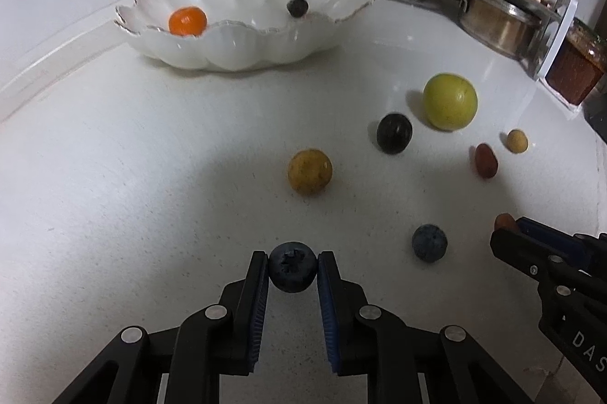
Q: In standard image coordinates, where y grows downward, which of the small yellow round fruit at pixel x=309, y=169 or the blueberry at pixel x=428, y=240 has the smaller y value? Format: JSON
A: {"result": "the small yellow round fruit"}
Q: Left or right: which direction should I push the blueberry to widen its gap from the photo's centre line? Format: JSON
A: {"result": "right"}
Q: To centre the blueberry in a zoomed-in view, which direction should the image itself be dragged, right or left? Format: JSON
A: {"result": "left"}
